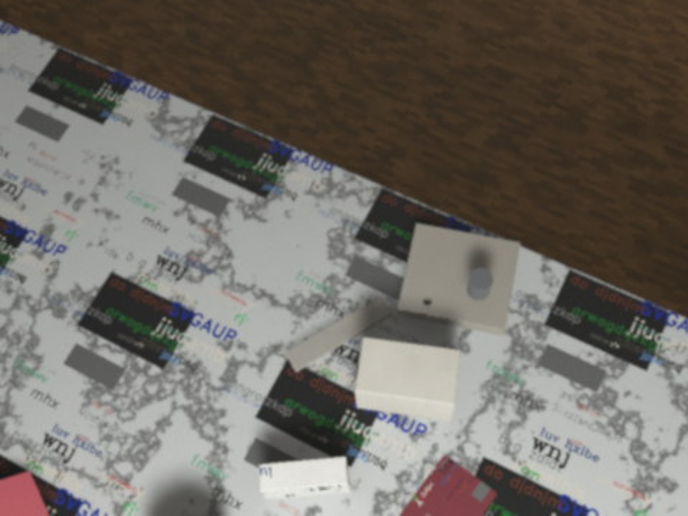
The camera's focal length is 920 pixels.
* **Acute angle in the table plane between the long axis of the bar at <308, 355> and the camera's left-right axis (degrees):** 31
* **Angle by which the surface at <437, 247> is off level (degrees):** 0
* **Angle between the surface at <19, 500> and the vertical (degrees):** 52
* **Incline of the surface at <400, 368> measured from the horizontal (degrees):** 0
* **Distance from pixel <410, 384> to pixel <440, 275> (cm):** 12.3
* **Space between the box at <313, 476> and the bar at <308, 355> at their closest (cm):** 8.5
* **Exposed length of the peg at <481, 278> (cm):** 2.7
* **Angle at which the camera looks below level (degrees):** 67
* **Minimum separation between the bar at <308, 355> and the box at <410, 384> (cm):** 2.0
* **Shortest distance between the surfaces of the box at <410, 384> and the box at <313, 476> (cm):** 5.0
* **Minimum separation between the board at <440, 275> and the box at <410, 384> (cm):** 3.9
